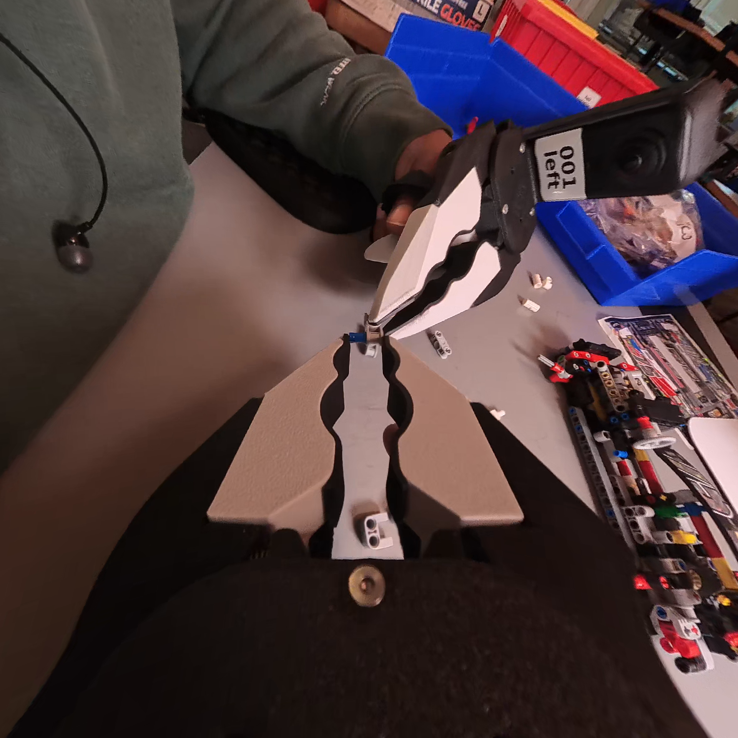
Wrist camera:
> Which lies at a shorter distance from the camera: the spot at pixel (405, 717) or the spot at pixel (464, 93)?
spot at pixel (405, 717)
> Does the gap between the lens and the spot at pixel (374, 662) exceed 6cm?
No
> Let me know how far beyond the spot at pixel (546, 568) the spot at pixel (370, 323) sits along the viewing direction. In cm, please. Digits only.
9.7
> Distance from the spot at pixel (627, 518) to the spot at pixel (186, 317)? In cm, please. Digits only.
33.0
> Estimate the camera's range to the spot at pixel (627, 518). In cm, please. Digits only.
22.2
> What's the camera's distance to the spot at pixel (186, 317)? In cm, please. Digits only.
19.2
